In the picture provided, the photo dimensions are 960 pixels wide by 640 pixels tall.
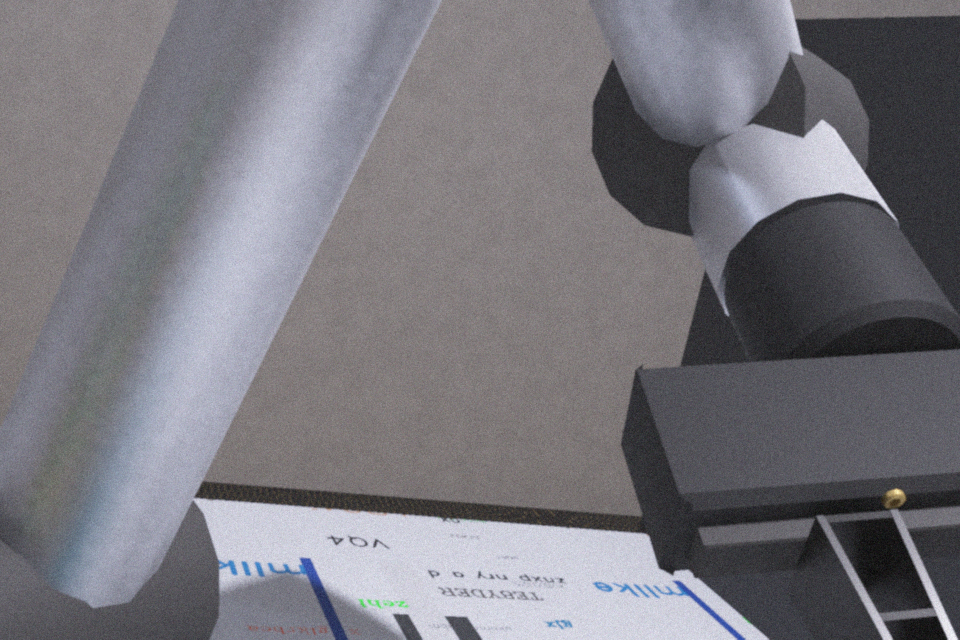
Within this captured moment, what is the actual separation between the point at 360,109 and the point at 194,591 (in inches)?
6.04

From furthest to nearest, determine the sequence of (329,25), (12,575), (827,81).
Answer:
1. (827,81)
2. (12,575)
3. (329,25)

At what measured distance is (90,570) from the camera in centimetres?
28.3

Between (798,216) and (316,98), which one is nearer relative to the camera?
(316,98)

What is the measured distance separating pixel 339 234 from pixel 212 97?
2759 mm

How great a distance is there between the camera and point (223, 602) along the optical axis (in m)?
0.57

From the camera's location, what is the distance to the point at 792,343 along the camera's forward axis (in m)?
0.28

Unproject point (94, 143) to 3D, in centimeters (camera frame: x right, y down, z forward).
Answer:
(-93.5, -42.8, 270.3)

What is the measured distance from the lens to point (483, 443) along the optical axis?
3274 mm

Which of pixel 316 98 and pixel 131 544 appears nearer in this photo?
pixel 316 98

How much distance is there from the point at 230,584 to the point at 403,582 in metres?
0.10

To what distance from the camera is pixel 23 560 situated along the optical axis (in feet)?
0.91

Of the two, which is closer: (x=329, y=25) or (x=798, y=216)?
(x=329, y=25)

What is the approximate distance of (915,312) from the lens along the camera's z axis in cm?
26.8

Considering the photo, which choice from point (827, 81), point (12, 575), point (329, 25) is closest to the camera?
point (329, 25)

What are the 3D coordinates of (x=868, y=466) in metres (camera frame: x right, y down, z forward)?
(0.085, 0.032, 0.244)

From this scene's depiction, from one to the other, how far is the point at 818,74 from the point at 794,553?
0.541 feet

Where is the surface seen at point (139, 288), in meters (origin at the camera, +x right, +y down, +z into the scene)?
(-0.077, -0.007, 0.252)

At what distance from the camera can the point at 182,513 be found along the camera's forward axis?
29.9 cm

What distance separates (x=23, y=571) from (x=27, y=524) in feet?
0.04

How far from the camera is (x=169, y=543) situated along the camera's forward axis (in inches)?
11.97

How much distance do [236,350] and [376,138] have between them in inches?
107.51

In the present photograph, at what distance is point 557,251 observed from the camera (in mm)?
3212
